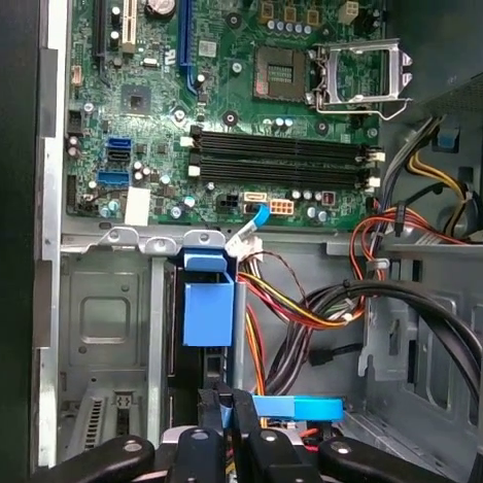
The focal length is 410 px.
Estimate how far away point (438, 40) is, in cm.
28.5
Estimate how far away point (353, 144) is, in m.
0.327
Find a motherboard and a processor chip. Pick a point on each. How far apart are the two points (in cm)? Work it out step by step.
Motherboard: at (193, 110), depth ≈ 31.3 cm
Processor chip: at (280, 76), depth ≈ 32.3 cm
Gap in the image plane ≈ 7.6 cm
Depth gap = 32.3 - 31.3 = 1.0 cm
Distance = sqrt(gap in the image plane^2 + depth gap^2) = sqrt(7.6^2 + 1.0^2) = 7.7 cm
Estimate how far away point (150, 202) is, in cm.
30.8
